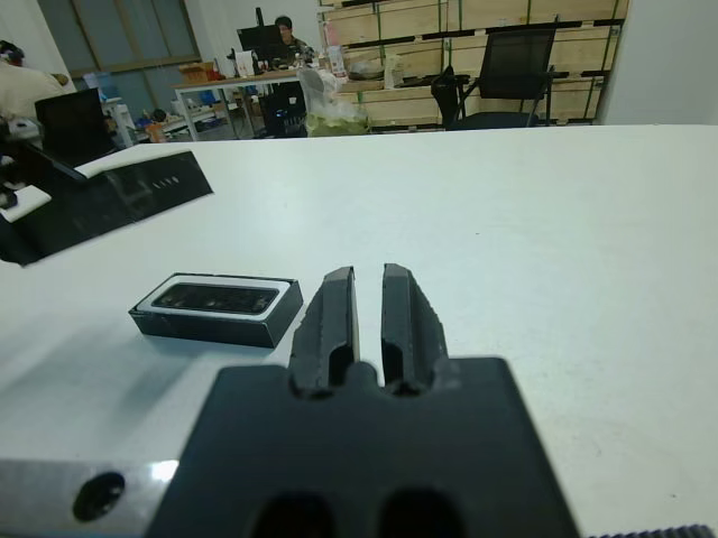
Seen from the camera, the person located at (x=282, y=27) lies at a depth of 3.212 m.
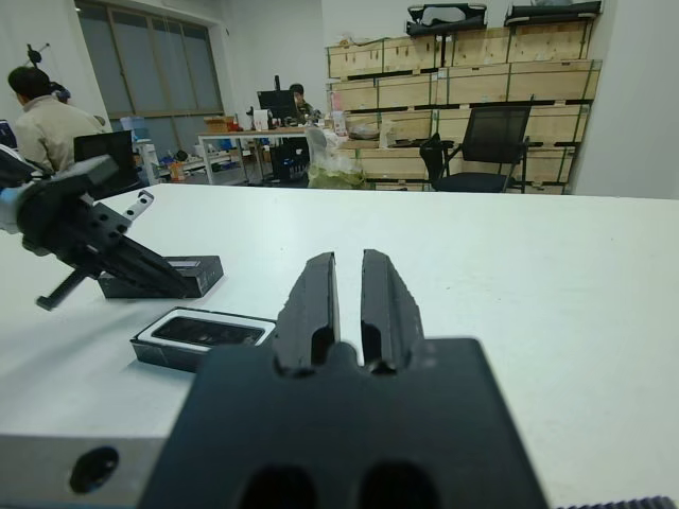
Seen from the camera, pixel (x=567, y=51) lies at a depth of 2.115 m.
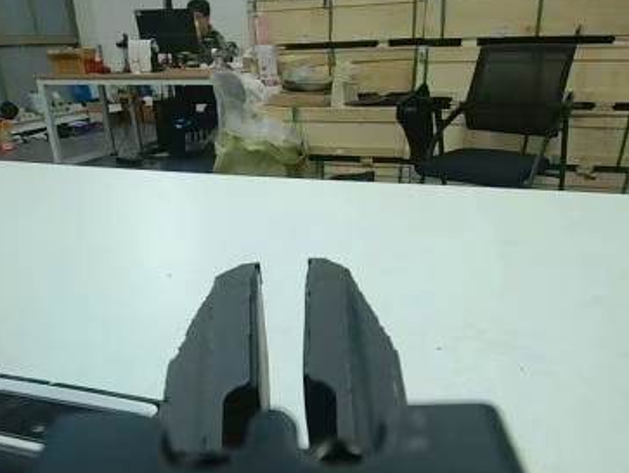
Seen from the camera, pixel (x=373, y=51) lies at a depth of 2.803 m.
